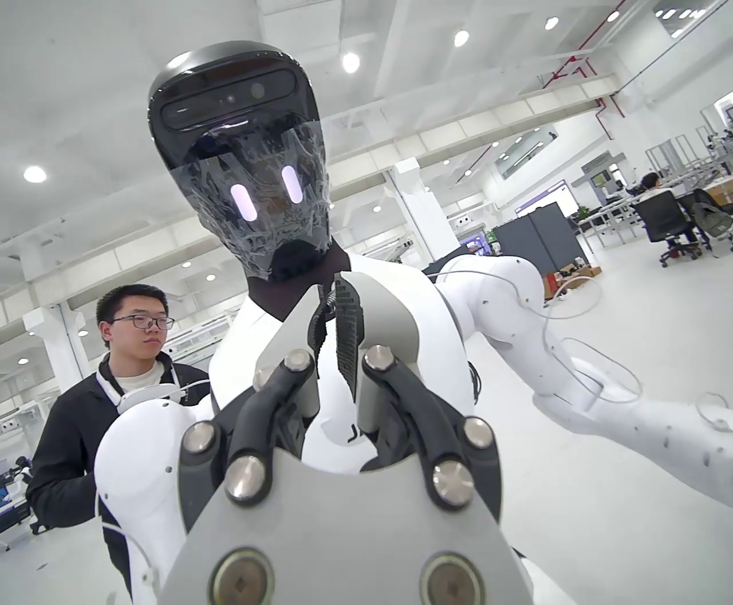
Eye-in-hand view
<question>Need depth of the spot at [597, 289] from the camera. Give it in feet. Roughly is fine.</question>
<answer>13</answer>
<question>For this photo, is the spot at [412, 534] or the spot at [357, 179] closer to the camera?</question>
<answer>spot at [412, 534]</answer>
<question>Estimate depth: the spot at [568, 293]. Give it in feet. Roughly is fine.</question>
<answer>14</answer>
